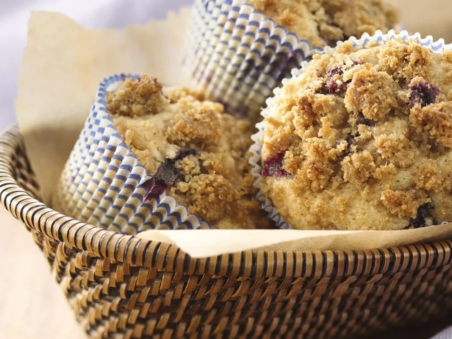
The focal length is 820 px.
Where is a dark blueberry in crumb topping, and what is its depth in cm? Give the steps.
Pixel: (165, 176)
Opposite edges: (144, 200), (190, 149)
Apparent size = sqrt((190 - 144)^2 + (200 - 149)^2) = 69 px
Actual size ≈ 1.9 cm
Distance from the camera = focal length * actual size / apparent size = 820 * 1.9 / 69 = 22.6 cm
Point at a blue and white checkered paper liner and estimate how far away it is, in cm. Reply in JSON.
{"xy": [435, 46], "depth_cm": 23.3}
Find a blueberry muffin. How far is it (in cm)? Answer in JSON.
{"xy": [378, 139], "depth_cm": 21.7}
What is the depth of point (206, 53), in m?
0.264
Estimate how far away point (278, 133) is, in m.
0.228
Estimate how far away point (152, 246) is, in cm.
20.0
